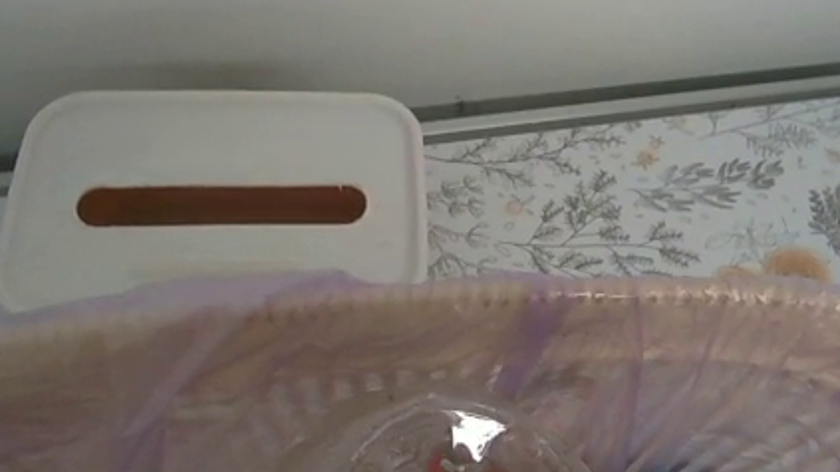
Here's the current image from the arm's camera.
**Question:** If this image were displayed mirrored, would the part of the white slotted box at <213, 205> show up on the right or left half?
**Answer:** right

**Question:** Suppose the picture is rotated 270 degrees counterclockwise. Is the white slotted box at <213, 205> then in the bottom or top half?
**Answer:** top

